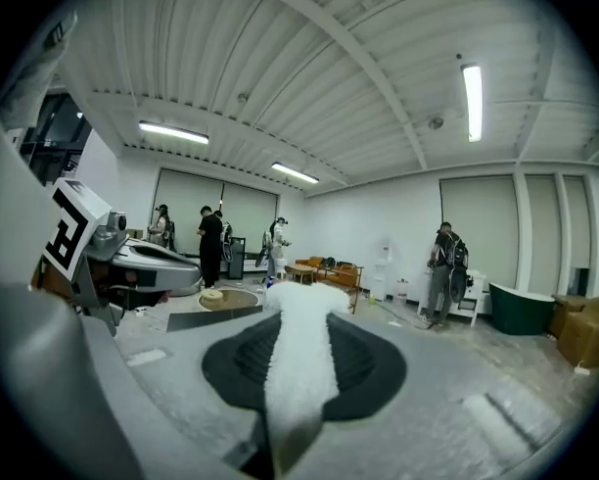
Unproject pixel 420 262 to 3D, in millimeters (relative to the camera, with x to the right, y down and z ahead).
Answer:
(2344, 442, 2394)

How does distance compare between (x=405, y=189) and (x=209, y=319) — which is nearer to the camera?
(x=209, y=319)

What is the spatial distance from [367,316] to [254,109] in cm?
352.8

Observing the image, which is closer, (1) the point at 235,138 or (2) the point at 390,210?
(1) the point at 235,138

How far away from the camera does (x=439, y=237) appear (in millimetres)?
1674

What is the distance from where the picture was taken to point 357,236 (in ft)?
11.722

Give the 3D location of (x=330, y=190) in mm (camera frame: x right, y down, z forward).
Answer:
(899, -1447, 4159)

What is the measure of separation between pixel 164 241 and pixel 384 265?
15.020ft

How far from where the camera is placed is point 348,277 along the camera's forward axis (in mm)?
3412

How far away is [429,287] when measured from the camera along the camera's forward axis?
191.8 cm

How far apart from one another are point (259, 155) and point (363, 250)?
326.0cm

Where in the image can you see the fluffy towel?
[301, 353]

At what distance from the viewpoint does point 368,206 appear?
3375mm

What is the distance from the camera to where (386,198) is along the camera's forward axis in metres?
3.035

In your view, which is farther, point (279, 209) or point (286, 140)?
point (279, 209)

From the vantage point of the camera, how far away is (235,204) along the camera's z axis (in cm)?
405.9

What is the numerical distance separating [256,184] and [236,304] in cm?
371.2

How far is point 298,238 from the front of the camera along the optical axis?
17.168 feet
